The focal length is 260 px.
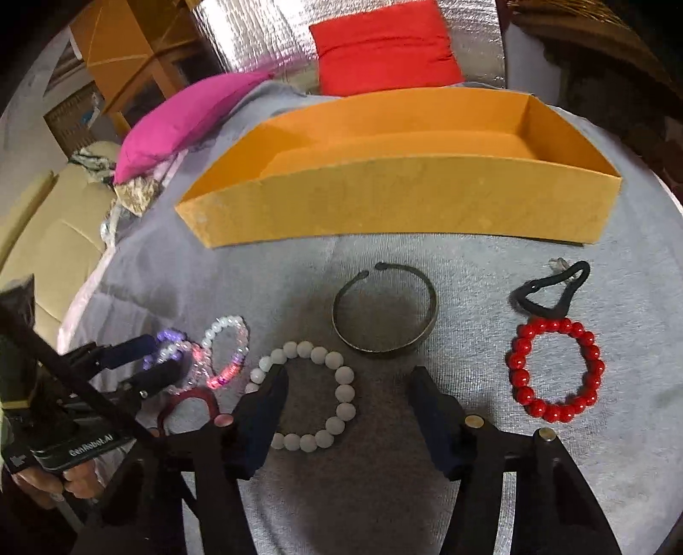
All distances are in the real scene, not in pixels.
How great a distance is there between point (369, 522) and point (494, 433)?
7.8 cm

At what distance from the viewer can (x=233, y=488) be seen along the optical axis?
0.163 ft

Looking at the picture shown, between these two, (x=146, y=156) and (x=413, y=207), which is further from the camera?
(x=146, y=156)

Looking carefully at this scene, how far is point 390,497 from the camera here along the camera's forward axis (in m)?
0.097

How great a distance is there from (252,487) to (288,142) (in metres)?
0.394

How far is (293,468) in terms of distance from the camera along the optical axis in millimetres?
116

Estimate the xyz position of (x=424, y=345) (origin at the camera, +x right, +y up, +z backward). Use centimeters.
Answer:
(4.2, -2.4, -13.4)

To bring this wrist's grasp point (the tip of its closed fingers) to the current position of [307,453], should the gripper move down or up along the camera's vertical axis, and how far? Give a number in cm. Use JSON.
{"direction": "down", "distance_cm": 4.3}

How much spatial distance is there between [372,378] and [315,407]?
3.5 centimetres

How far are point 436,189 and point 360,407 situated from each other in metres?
0.129

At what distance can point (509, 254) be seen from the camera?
0.147 metres

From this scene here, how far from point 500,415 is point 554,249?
0.122 m

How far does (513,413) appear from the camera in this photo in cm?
10.1

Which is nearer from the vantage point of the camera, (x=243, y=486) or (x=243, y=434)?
(x=243, y=434)

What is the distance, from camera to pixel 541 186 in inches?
4.33

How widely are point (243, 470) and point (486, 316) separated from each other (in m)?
0.135

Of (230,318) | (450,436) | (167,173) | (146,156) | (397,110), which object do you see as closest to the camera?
(450,436)

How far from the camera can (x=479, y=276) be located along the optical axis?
14.6 cm

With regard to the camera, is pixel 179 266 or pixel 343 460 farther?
pixel 179 266

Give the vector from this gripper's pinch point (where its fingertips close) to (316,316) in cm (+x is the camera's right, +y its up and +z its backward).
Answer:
(-2.0, 2.7, -3.5)

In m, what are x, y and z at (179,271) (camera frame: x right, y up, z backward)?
(-0.187, 0.033, -0.253)

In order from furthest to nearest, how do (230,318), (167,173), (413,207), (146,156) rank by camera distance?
(167,173)
(146,156)
(230,318)
(413,207)

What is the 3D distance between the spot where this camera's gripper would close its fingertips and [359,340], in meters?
0.023

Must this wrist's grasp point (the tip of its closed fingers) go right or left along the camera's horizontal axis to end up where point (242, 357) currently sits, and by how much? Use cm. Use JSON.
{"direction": "left", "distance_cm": 6.8}

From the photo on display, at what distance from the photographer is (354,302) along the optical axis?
16.1 cm

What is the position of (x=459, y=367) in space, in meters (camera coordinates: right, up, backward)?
(0.058, -0.034, -0.122)

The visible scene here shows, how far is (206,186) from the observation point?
238 mm
